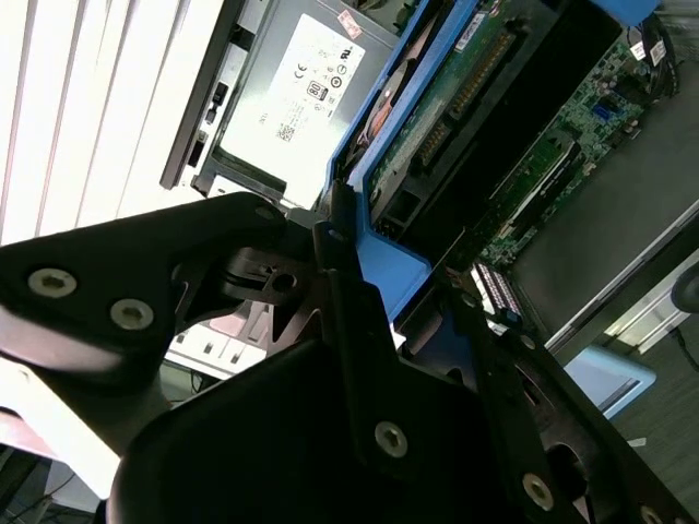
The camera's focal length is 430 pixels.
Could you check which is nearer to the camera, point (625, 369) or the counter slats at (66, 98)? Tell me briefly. The nearer one is the counter slats at (66, 98).
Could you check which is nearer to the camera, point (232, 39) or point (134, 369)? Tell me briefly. The nearer one is point (134, 369).
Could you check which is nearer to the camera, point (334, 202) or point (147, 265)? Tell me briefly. The nearer one is point (147, 265).
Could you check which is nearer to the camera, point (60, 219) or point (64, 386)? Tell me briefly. The nearer one is point (64, 386).
